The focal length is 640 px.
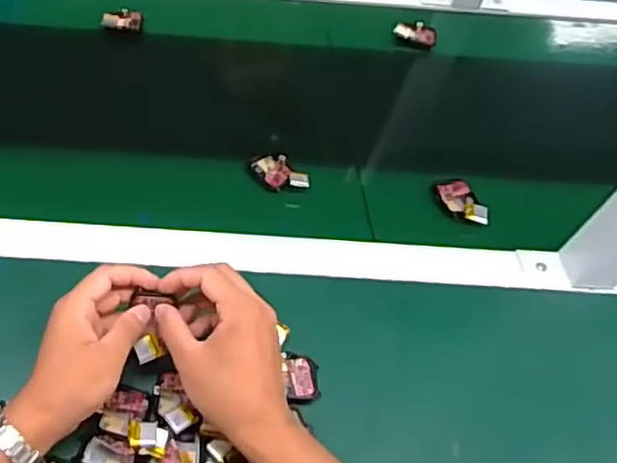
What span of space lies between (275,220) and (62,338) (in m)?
0.274

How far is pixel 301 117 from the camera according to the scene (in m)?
1.327

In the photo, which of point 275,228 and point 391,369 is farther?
point 275,228

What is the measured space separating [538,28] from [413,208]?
40.1cm

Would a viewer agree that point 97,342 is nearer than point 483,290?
Yes

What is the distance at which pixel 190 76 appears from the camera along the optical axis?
125.0 centimetres

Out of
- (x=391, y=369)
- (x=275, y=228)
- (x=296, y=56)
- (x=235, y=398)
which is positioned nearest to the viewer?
(x=235, y=398)

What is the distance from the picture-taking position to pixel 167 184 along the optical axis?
62.7cm

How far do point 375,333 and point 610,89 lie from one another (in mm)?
469

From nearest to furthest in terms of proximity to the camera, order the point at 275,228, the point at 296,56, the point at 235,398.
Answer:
the point at 235,398
the point at 275,228
the point at 296,56

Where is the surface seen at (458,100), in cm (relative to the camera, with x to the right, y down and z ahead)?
(20.1, -18.7, 96.5)

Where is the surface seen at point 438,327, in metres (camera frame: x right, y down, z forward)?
(0.104, 0.082, 0.596)

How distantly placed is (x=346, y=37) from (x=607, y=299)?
0.400m

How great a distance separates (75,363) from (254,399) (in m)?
0.124

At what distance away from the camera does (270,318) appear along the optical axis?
0.448 metres

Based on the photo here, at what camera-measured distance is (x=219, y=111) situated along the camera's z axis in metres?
1.294

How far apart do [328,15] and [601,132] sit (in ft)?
1.193

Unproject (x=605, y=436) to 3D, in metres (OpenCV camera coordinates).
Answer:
(0.225, 0.161, 0.584)

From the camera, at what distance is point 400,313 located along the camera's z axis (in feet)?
1.957

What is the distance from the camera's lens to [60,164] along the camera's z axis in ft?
1.943

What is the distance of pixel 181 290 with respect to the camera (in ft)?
1.537

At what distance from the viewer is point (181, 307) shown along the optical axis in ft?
1.593
